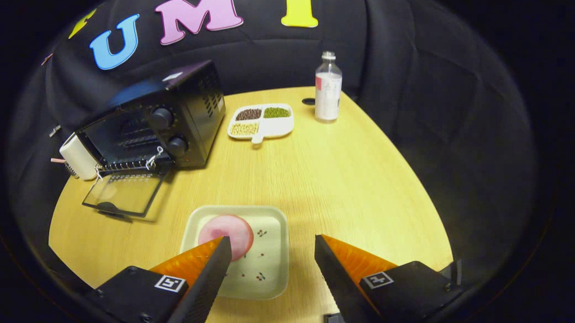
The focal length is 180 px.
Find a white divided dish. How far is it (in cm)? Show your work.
Pixel: (287, 126)
Endpoints: (228, 126), (293, 121)
Span in the image = sqrt((293 - 228)^2 + (126 - 121)^2) = 65 px
Actual span ≈ 15.3 cm
Depth = focal length * actual span / span in the image = 180 * 15.3 / 65 = 42.4 cm
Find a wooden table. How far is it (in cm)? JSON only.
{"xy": [342, 181], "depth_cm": 28.0}
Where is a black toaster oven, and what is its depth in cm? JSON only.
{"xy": [160, 120], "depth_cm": 23.5}
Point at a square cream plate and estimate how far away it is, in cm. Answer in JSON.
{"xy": [273, 248], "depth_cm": 21.6}
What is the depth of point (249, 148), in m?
0.371
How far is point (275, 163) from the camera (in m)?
0.328
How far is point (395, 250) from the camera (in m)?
0.183
